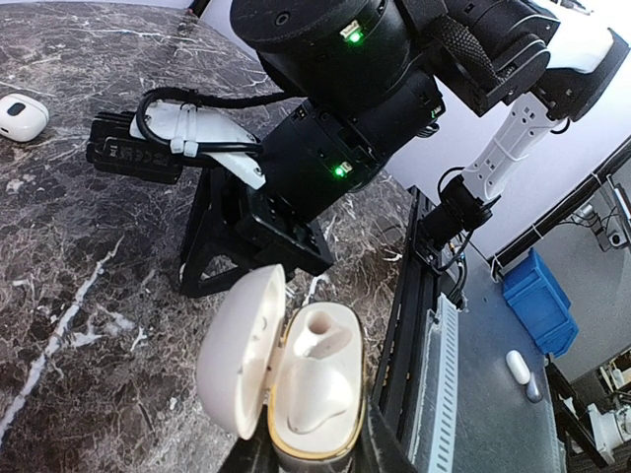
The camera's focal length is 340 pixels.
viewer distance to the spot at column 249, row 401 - 6.8 centimetres
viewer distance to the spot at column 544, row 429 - 43.9 centimetres
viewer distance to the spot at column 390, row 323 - 36.6 centimetres
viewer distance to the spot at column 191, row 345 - 21.1 centimetres
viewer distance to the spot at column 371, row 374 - 29.5 centimetres
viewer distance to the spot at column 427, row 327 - 40.2 centimetres
